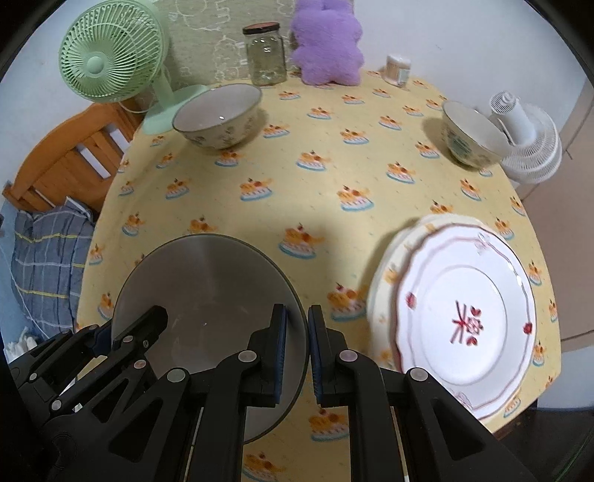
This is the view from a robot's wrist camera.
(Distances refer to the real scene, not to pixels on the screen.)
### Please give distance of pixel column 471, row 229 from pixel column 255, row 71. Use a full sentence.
The distance from pixel column 471, row 229 to pixel column 255, row 71 is 17.9 inches.

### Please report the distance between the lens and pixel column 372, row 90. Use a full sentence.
Pixel column 372, row 90 lies at roughly 14.0 inches from the camera.

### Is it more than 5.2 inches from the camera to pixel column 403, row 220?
yes

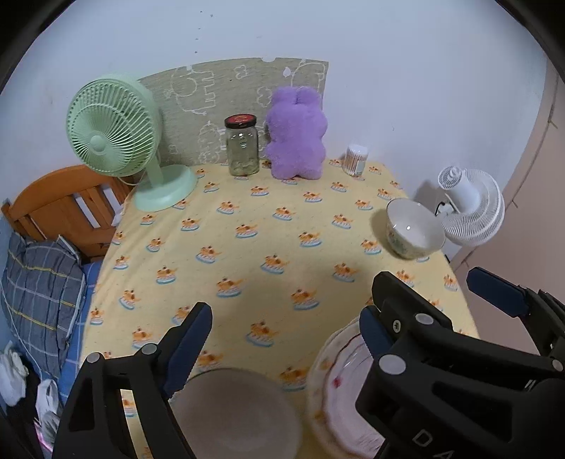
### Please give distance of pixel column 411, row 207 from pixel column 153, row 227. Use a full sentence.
The distance from pixel column 411, row 207 to pixel column 153, row 227 is 20.7 inches.

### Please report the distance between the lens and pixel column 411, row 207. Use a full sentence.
Pixel column 411, row 207 lies at roughly 14.6 inches from the camera.

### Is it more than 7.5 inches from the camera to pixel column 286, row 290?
yes

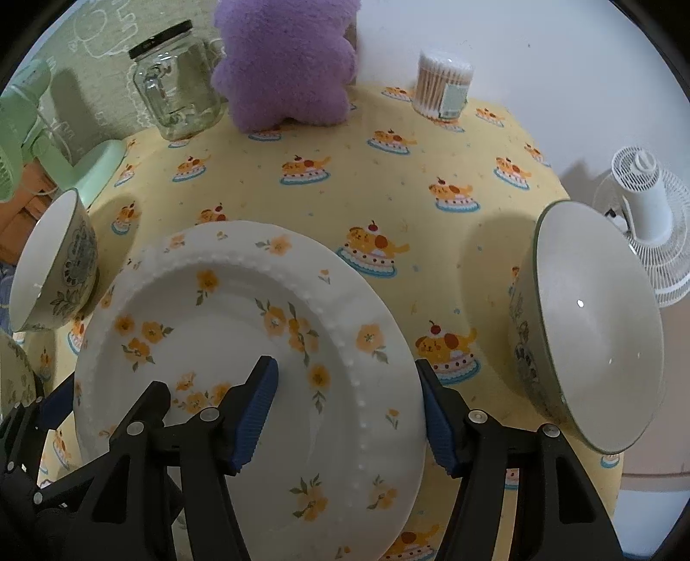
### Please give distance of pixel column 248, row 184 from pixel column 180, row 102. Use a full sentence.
The distance from pixel column 248, row 184 to pixel column 180, row 102 is 5.7 inches.

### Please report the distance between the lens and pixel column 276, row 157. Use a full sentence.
Pixel column 276, row 157 lies at roughly 7.8 inches from the camera.

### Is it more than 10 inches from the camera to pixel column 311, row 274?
no

